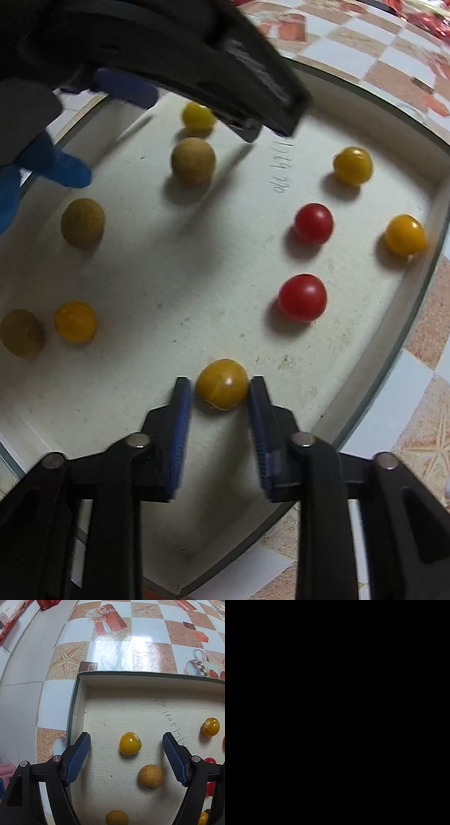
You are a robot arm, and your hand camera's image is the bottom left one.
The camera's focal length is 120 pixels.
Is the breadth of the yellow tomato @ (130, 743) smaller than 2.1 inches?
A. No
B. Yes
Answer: B
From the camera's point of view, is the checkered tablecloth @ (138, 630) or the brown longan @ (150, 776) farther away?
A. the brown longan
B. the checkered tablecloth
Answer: B
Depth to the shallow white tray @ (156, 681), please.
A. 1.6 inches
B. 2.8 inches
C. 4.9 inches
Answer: C
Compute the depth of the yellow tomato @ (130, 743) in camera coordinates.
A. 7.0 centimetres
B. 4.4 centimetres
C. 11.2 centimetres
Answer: C
